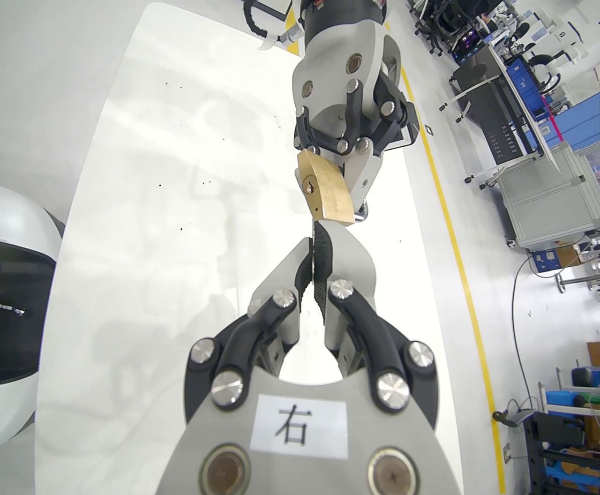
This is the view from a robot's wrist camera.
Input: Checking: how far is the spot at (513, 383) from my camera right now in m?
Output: 1.73 meters
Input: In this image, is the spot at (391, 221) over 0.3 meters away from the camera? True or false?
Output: true
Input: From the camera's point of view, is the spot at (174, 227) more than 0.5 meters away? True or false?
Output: false
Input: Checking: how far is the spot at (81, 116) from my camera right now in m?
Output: 0.90 meters
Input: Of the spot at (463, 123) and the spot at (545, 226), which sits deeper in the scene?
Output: the spot at (463, 123)
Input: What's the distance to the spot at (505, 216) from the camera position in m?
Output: 2.58 meters
